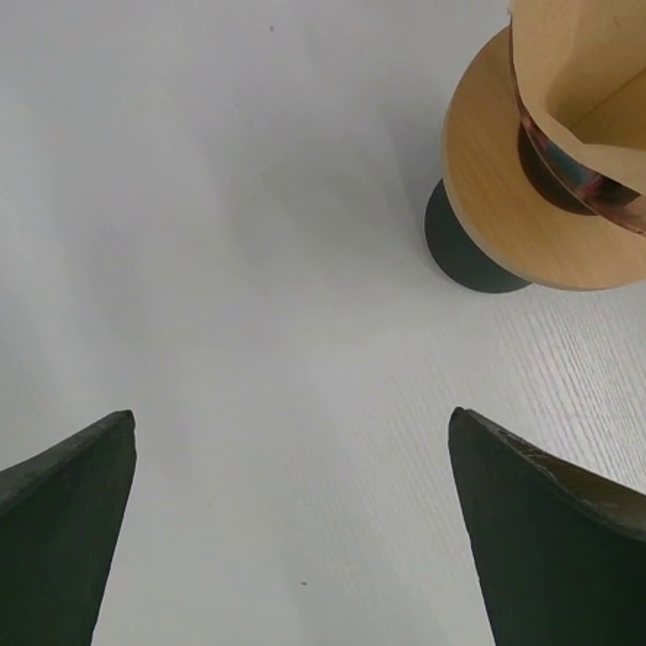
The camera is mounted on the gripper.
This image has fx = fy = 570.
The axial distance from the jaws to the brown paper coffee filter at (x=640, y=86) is 132 millimetres.
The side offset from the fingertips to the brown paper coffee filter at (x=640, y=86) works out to 132 millimetres right.
